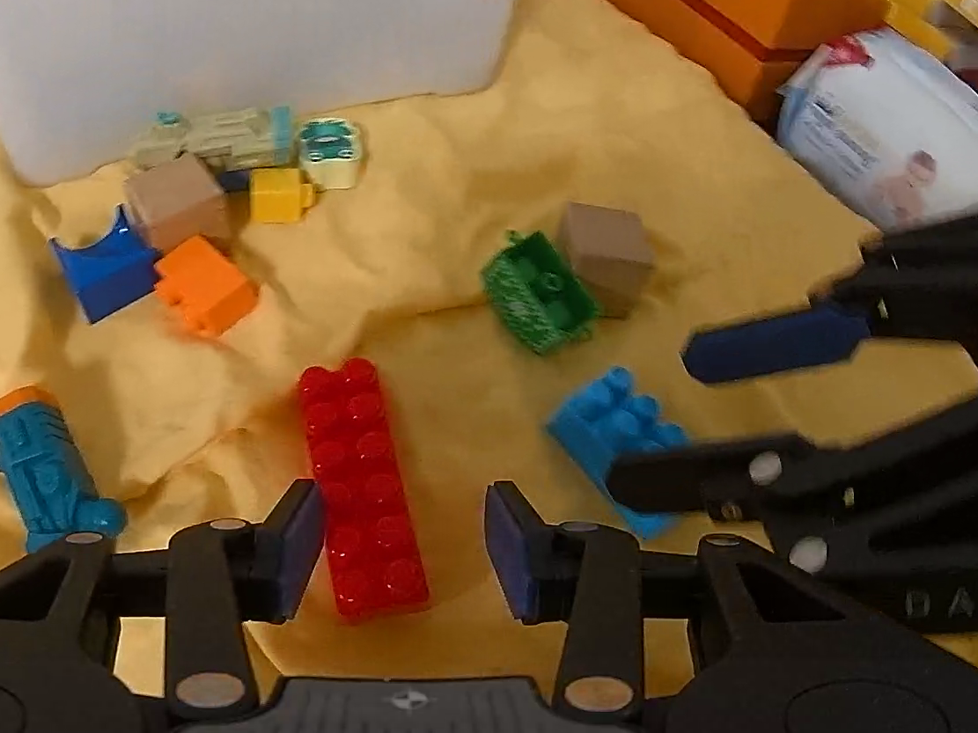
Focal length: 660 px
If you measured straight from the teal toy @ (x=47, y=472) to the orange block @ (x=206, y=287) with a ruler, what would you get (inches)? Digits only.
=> 3.2
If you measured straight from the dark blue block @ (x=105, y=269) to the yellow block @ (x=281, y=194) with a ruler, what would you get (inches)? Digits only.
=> 2.8
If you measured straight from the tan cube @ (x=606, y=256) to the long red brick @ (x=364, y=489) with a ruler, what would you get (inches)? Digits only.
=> 4.5
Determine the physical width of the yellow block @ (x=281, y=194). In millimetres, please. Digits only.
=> 27
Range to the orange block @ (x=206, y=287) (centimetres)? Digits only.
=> 20.9
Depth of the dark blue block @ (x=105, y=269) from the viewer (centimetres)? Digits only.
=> 20.7
